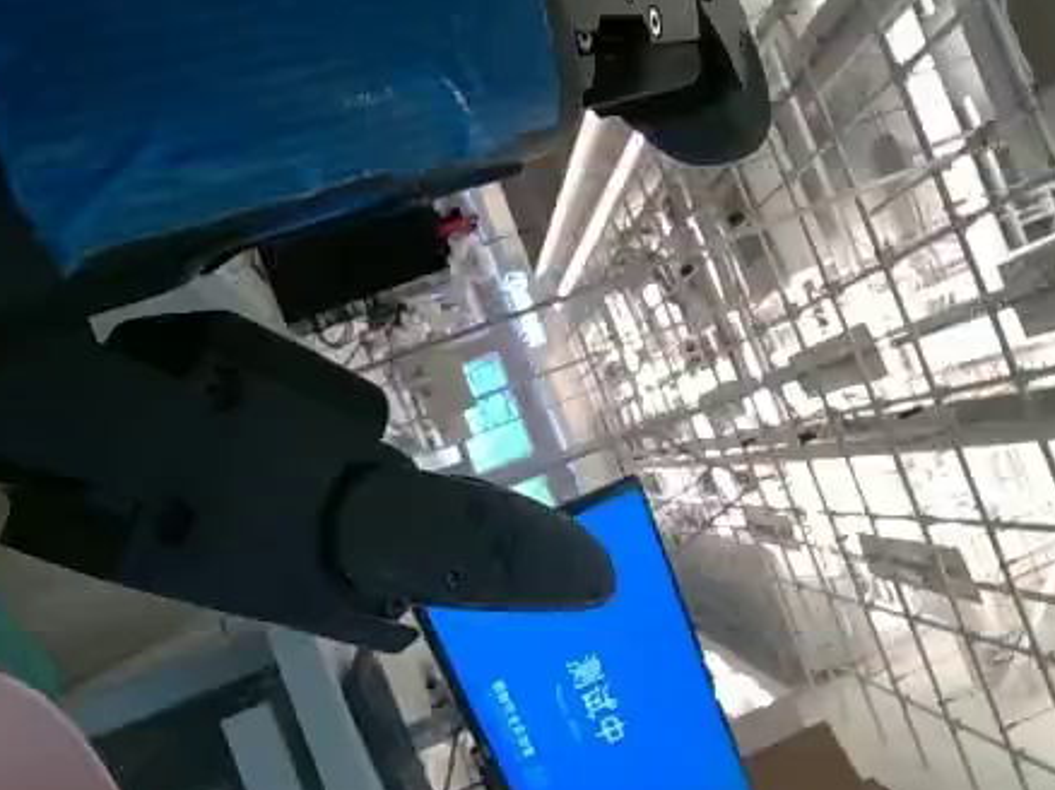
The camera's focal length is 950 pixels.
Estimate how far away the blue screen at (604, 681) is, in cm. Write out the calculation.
Physical span: about 33.3 cm
Endpoints: (472, 739), (697, 641)
Span in pixels = sqrt((697 - 472)^2 + (739 - 641)^2) = 245 px
Distance from the camera = focal length * physical span / span in pixels = 950 * 33.3 / 245 = 129.1 cm
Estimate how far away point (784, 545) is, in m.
5.644
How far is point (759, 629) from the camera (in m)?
5.608
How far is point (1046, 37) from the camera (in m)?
2.869
